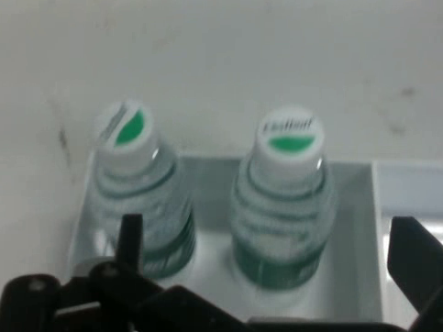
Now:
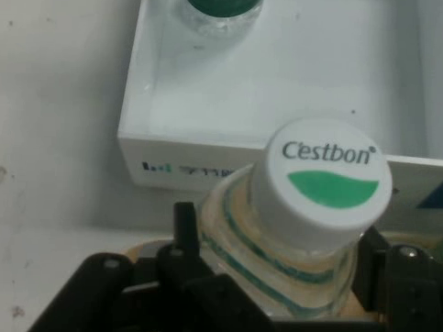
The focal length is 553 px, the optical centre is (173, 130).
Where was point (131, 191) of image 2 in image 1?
out of view
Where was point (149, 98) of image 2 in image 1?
out of view
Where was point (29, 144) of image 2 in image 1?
out of view
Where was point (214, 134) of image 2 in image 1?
out of view
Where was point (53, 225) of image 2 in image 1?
out of view
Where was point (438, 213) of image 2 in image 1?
out of view
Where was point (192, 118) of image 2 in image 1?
out of view
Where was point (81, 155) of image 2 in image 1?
out of view
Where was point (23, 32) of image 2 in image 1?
out of view
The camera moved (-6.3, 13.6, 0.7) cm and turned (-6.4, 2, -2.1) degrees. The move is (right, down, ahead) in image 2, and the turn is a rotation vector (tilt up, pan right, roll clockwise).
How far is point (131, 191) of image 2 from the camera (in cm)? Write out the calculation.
Match in image 1: out of view, so can't triangulate
Depth ≈ 36.5 cm
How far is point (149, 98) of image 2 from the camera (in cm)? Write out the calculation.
Match in image 1: out of view, so can't triangulate
Depth ≈ 37.9 cm
